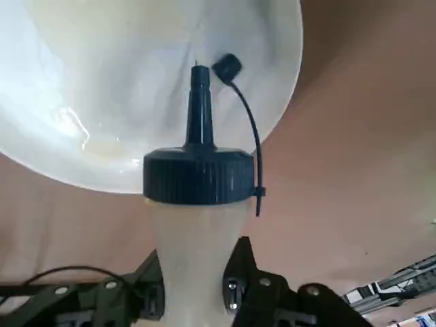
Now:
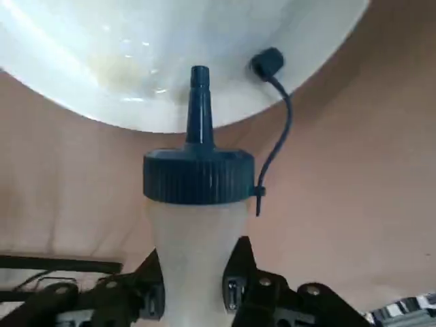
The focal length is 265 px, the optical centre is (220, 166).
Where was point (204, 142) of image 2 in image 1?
on the gripper
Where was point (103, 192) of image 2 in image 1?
[89, 227]
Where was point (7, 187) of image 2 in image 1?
[1, 230]
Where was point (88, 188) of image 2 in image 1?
[75, 225]
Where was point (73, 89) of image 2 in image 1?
[70, 165]
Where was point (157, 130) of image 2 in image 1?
[136, 189]
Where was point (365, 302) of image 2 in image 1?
hidden
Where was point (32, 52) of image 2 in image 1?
[39, 144]
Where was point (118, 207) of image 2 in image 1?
[101, 238]
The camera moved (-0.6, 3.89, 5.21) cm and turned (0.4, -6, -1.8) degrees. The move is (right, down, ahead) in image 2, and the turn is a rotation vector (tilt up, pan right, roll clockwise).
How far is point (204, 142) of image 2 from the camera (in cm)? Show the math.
Match in image 1: it moves with the camera, so can't triangulate
Depth ≈ 11.3 cm
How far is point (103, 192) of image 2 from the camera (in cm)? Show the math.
Match in image 1: (89, 227)
Lens distortion: small
Corrected for the turn = (89, 227) rotated by (-0.4, 6, 1.8) degrees = (120, 223)
Disparity in y = 223 - 192 = 31 px
Pixels from centre = 223 - 166 = 57 px
Depth = (focal length * move down - pixels from centre * move ahead) / disparity = (265 * 3.89 - 57 * 5.21) / 31 = (1030.85 - 296.97) / 31 = 733.88 / 31 = 23.7 cm
